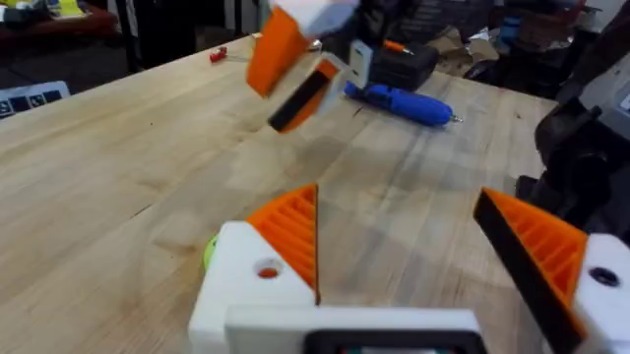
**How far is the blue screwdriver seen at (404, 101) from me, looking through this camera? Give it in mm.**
That's 644 mm.

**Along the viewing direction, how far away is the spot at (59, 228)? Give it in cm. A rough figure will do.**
37 cm.

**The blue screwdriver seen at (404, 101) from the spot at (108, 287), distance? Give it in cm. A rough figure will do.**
53 cm or so.

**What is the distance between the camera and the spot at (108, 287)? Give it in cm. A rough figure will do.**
The depth is 32 cm.

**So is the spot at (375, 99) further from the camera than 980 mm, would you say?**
no

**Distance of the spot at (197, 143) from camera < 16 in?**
no

